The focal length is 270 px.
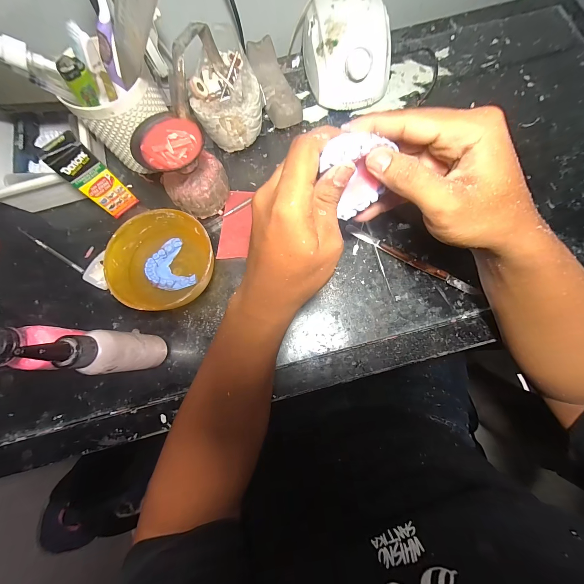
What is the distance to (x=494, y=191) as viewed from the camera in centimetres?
17.1

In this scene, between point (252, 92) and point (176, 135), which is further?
point (252, 92)

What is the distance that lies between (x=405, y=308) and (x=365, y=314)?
0.049 meters

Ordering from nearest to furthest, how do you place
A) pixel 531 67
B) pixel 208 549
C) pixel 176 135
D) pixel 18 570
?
1. pixel 208 549
2. pixel 176 135
3. pixel 531 67
4. pixel 18 570

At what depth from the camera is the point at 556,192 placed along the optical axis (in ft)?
1.127

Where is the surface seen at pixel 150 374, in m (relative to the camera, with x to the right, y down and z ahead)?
(-0.164, 0.095, 0.309)

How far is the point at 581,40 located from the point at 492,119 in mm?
471

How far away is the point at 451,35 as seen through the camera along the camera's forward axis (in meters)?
0.409

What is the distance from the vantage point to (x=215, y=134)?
1.123ft

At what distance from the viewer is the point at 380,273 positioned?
33.0cm

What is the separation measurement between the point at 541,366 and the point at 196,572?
1.168ft

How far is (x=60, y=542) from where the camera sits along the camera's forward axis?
609 millimetres

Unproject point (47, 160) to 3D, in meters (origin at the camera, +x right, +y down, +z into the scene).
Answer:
(-0.237, -0.127, 0.258)

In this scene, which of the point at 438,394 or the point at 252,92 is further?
the point at 438,394

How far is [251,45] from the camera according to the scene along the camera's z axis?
376 millimetres

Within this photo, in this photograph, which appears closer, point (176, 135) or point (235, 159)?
point (176, 135)

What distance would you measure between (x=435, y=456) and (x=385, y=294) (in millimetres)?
181

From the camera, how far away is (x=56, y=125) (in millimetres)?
393

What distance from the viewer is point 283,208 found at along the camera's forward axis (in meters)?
0.173

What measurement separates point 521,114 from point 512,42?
0.432 ft

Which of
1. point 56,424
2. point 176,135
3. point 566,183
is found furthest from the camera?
point 566,183

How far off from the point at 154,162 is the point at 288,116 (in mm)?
206

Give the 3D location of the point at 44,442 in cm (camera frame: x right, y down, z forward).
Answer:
(-28.0, 17.0, 30.1)
